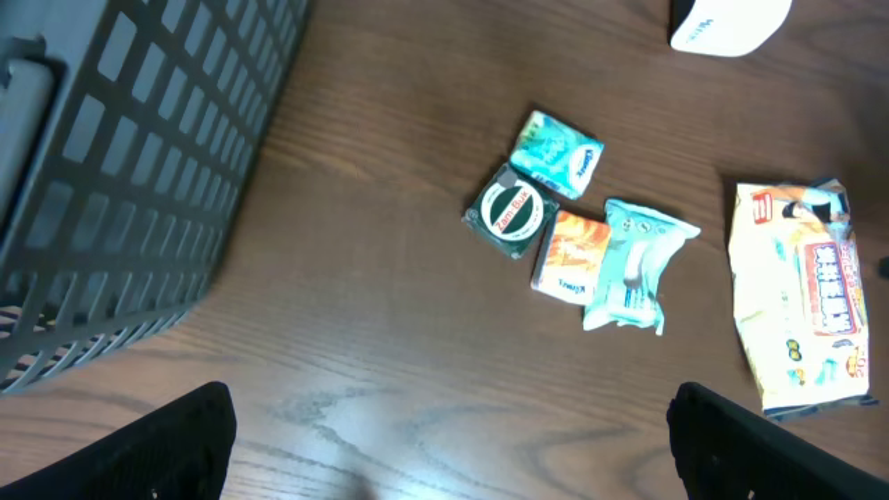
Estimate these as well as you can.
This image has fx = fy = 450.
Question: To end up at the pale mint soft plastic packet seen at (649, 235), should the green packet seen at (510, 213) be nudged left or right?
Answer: right

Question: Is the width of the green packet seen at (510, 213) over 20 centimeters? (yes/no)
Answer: no

